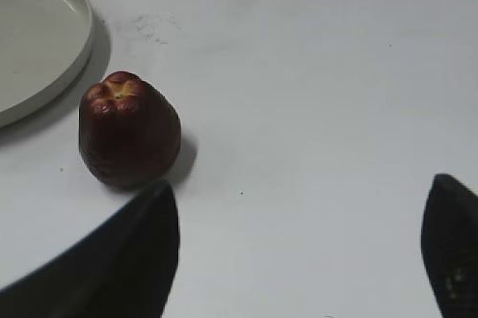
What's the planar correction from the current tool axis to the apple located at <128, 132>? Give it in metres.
Shift 0.11 metres left and 0.07 metres down.
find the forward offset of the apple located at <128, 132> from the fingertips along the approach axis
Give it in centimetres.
About 19 centimetres along the axis.
